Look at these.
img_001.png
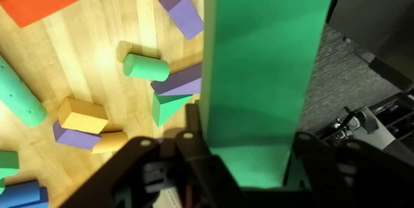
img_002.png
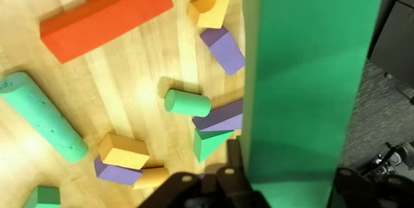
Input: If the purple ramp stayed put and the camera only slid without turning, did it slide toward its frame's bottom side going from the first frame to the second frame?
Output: no
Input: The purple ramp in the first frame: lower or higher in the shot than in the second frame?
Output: higher
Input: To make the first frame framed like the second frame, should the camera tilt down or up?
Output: up
